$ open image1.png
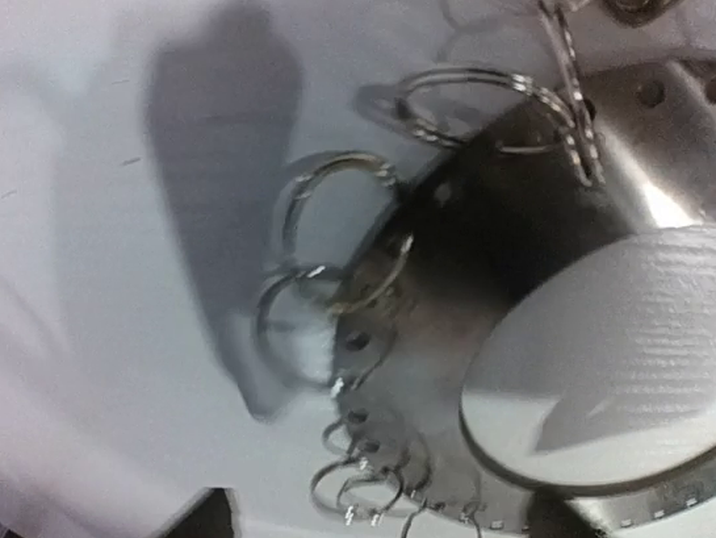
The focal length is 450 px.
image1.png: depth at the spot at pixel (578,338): 7.5 centimetres.
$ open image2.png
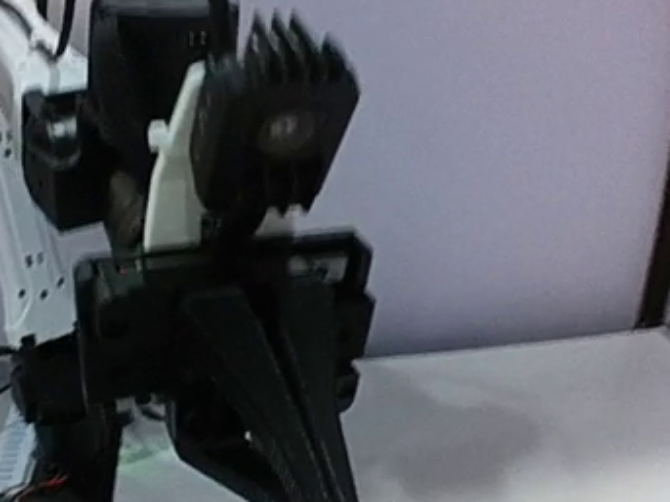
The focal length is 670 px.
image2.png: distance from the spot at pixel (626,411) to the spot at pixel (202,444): 62.6 centimetres.
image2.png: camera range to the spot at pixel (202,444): 20.6 centimetres.
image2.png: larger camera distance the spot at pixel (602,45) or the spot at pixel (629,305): The spot at pixel (629,305).
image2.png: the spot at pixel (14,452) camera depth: 59.5 centimetres.
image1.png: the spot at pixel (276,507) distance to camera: 13.2 centimetres.
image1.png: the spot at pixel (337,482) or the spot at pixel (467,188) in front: The spot at pixel (467,188).
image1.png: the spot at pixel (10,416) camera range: 14.5 centimetres.
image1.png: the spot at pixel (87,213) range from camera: 7.6 centimetres.
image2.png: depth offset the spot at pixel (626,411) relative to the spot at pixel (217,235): 48.7 centimetres.
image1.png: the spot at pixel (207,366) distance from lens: 9.5 centimetres.
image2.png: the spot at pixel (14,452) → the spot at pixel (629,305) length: 81.8 centimetres.
